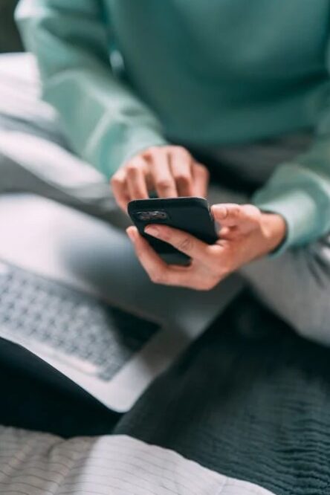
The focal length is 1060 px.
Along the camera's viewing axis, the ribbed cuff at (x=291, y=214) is 101.1 centimetres out.
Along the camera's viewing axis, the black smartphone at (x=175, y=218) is 89.8 centimetres out.
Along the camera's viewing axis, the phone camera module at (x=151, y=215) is 89.7 centimetres out.
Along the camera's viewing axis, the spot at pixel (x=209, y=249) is 93.1 centimetres out.
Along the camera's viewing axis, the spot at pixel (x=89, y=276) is 108.2 centimetres out.
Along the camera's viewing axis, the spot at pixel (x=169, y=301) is 107.6 centimetres out.
